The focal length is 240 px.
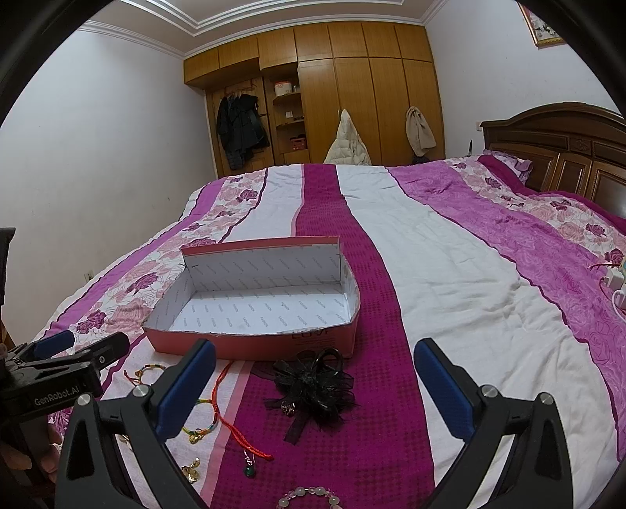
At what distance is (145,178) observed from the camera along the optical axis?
5.532 ft

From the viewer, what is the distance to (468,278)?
340mm

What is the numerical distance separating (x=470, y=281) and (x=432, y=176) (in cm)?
92.6

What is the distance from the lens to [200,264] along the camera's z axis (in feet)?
1.252

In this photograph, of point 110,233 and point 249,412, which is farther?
point 110,233

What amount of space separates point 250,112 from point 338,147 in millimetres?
1323

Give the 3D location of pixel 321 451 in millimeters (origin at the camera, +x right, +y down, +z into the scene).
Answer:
(6, 149, 158)

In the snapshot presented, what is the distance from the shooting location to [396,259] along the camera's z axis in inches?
16.94

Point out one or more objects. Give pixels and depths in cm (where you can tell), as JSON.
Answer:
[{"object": "pale bead bracelet", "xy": [308, 497]}, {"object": "black bow hair clip", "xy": [313, 385], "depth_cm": 18.9}]

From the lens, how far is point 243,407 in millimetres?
204

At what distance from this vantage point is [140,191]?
1.638m

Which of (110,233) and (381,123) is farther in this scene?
(381,123)

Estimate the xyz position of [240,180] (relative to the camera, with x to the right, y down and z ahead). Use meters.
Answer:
(-0.410, -0.512, 1.234)

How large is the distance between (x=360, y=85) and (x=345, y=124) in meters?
0.546

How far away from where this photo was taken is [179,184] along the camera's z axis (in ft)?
7.279

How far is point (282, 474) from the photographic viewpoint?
5.54 inches

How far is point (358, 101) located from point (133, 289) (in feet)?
8.681

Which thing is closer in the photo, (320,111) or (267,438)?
(267,438)
